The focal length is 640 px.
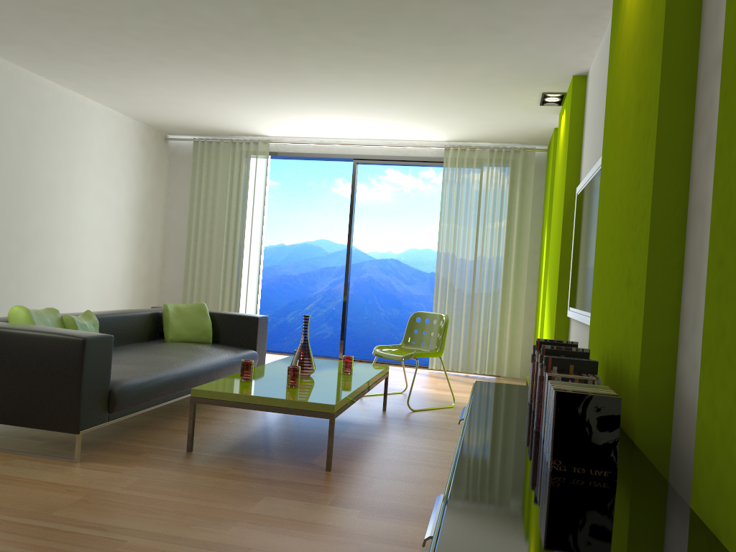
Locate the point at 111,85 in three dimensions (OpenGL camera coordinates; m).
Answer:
(-2.40, 1.78, -5.97)

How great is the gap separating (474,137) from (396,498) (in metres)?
4.88

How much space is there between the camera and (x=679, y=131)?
1.90 metres

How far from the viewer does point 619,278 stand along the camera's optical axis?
2.33 meters

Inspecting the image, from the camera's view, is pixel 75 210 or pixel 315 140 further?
pixel 315 140

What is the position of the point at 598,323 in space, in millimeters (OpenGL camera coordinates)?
(993, -206, -2747)

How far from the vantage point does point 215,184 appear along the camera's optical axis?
25.9ft

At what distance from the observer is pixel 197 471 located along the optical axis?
10.3 ft

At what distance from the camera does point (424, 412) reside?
495 cm

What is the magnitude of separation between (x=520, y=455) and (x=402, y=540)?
103cm

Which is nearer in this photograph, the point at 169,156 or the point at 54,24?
the point at 54,24

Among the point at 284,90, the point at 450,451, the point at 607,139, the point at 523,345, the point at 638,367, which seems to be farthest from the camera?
the point at 523,345

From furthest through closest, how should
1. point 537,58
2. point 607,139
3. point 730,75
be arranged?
point 537,58, point 607,139, point 730,75

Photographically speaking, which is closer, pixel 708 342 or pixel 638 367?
pixel 708 342

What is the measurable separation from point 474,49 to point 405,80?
0.91m

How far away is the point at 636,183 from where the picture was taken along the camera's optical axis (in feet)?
7.07

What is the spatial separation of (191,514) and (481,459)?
4.95 feet

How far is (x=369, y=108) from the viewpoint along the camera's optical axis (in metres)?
6.12

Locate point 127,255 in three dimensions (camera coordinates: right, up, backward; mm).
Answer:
(-2782, 237, -7376)

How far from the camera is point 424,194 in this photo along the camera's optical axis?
45.0 feet

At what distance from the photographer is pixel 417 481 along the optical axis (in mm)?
3247

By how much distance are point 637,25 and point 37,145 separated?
17.5 ft

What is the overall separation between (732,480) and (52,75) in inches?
245
